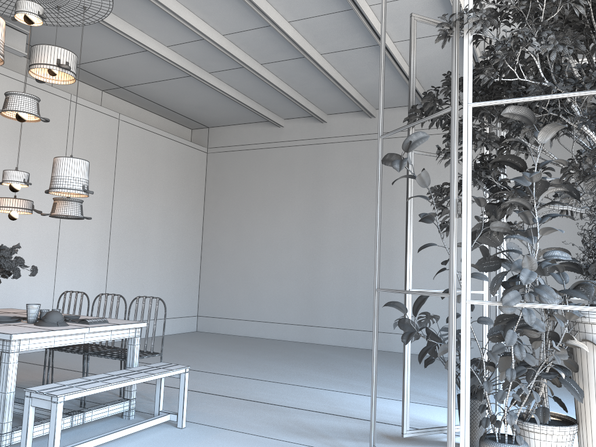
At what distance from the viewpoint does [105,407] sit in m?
4.02

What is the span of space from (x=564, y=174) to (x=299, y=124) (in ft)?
24.6

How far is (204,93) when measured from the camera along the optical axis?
900cm

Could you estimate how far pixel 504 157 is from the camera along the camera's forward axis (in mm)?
3738

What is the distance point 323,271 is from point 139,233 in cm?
341

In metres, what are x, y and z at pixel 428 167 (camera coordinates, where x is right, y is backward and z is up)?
(2.25, -8.94, 0.97)

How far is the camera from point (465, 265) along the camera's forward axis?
286 centimetres

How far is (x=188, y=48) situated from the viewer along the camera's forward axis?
7208mm

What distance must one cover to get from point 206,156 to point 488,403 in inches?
347

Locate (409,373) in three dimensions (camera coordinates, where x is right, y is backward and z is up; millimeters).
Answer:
(852, -3944, -1150)

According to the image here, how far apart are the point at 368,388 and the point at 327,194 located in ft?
15.0

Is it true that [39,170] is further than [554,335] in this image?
Yes

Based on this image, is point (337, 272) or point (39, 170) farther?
point (337, 272)

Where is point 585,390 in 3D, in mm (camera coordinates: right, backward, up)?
(1809, -3245, -1052)

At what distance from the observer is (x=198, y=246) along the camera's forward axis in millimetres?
10759

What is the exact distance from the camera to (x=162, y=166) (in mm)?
9780

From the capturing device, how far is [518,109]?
8.87 feet

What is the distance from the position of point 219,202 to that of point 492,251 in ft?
17.9

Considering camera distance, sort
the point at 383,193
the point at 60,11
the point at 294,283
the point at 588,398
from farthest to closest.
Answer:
1. the point at 294,283
2. the point at 383,193
3. the point at 60,11
4. the point at 588,398

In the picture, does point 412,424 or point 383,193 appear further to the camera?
point 383,193

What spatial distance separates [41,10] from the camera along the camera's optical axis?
4043 mm

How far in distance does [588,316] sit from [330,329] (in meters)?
6.46

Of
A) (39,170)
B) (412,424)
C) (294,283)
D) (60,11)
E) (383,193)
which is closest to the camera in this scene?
(412,424)
